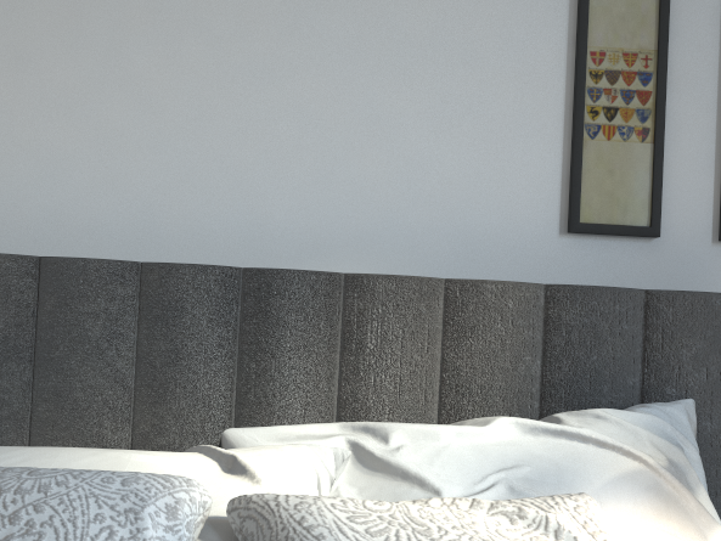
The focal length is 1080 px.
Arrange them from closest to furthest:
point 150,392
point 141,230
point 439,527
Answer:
point 439,527 < point 150,392 < point 141,230

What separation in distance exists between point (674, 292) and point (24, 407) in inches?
43.1

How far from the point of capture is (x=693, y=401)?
5.90 ft

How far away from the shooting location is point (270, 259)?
6.41 feet

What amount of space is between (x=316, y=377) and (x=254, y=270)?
21 centimetres

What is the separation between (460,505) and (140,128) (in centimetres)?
98

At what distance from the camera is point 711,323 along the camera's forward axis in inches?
71.5

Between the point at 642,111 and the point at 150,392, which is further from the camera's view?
the point at 642,111

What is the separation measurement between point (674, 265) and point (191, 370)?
896 millimetres

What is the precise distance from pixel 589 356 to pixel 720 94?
588mm

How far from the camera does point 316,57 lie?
1992mm

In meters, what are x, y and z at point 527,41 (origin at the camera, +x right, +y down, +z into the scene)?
(0.30, -0.42, 2.01)

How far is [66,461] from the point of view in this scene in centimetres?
154

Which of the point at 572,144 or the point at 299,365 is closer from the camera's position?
the point at 299,365

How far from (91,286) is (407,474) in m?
0.61

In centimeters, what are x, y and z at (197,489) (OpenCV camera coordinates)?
(-20, 27, 130)

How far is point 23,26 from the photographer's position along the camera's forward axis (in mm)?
1968

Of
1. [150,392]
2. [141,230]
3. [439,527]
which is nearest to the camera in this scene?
[439,527]

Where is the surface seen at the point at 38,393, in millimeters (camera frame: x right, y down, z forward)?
(-531, 202, 1751)

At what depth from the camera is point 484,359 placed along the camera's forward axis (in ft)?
5.87

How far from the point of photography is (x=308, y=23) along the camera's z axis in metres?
2.00

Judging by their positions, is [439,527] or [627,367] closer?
[439,527]

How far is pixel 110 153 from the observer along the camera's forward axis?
6.42 feet
